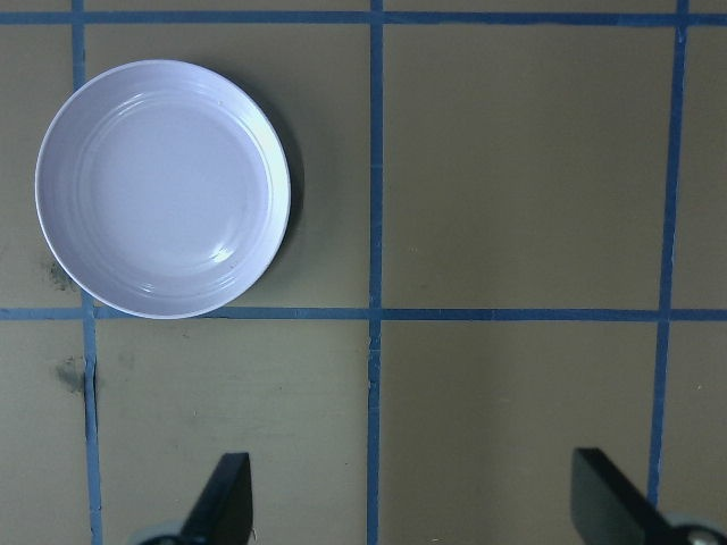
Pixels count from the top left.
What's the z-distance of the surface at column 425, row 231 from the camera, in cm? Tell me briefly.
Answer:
In this image, the depth of the surface at column 425, row 231 is roughly 42.8 centimeters.
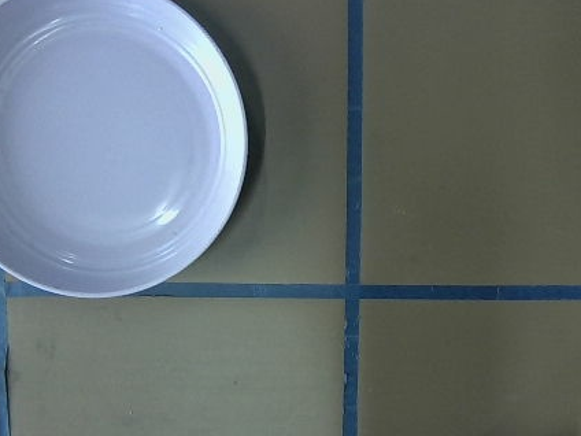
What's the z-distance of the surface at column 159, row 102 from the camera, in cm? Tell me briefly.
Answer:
In this image, the depth of the surface at column 159, row 102 is roughly 42.3 centimeters.
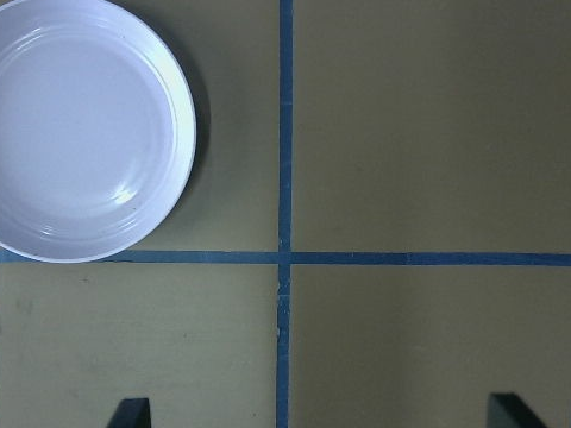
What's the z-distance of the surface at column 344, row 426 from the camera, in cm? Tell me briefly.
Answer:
In this image, the depth of the surface at column 344, row 426 is roughly 44.7 centimeters.
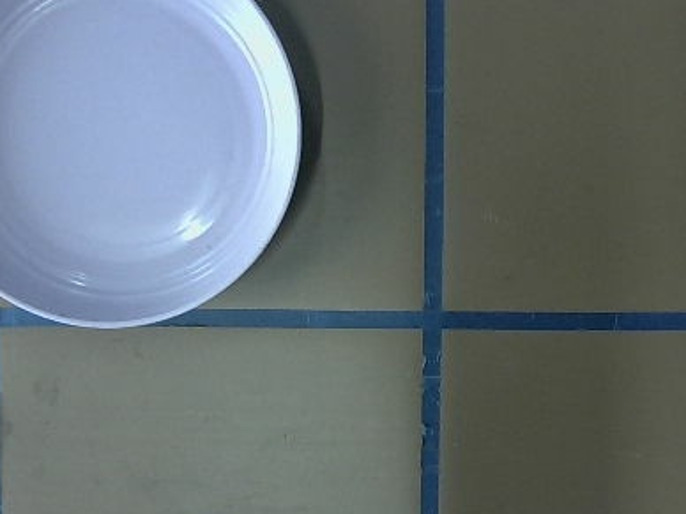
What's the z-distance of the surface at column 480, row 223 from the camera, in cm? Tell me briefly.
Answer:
In this image, the depth of the surface at column 480, row 223 is roughly 42.4 centimeters.
